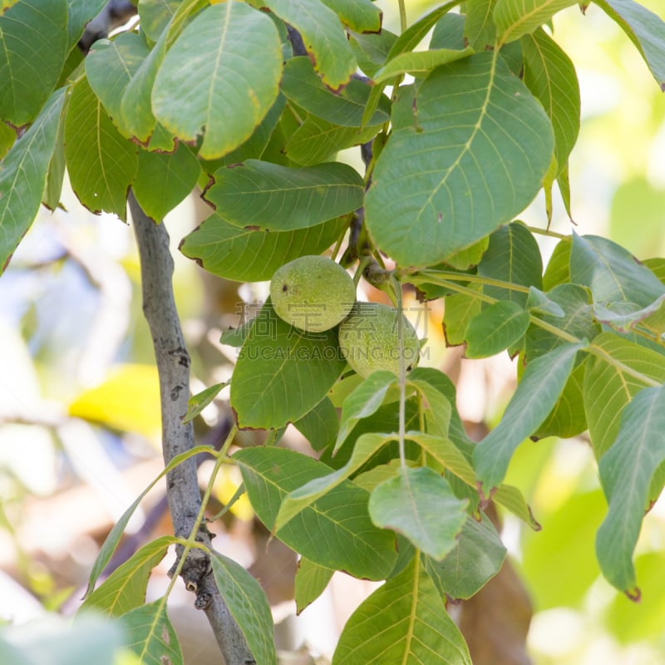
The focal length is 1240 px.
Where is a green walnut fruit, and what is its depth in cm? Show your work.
Location: (312, 293)
Endpoints: (270, 288), (355, 298)
Apparent size = sqrt((355 - 270)^2 + (298 - 288)^2) = 86 px
Real size ≈ 4.4 cm
Distance from the camera = focal length * real size / apparent size = 1240 * 4.4 / 86 = 63.4 cm
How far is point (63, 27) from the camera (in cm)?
63.9
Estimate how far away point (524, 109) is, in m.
0.568
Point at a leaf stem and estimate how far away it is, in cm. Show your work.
Location: (402, 371)
Endpoints: (394, 276), (404, 467)
Apparent size = sqrt((404 - 394)^2 + (467 - 276)^2) = 191 px
Real size ≈ 9.2 cm
Distance from the camera = focal length * real size / apparent size = 1240 * 9.2 / 191 = 59.7 cm
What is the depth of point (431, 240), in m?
0.535
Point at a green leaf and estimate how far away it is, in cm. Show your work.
Location: (456, 161)
Endpoints: (391, 256), (518, 80)
Apparent size = sqrt((518 - 391)^2 + (256 - 80)^2) = 217 px
Real size ≈ 9.6 cm
Distance from the camera = focal length * real size / apparent size = 1240 * 9.6 / 217 = 54.9 cm
